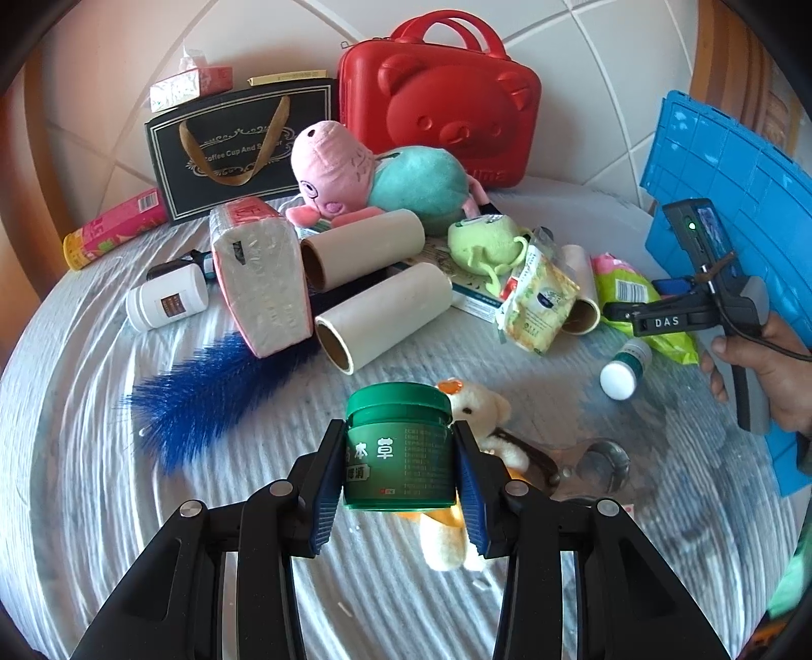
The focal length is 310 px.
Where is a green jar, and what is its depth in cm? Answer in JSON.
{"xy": [399, 451], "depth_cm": 9.4}
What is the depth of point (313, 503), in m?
0.074
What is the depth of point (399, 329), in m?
0.227
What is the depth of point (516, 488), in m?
0.078
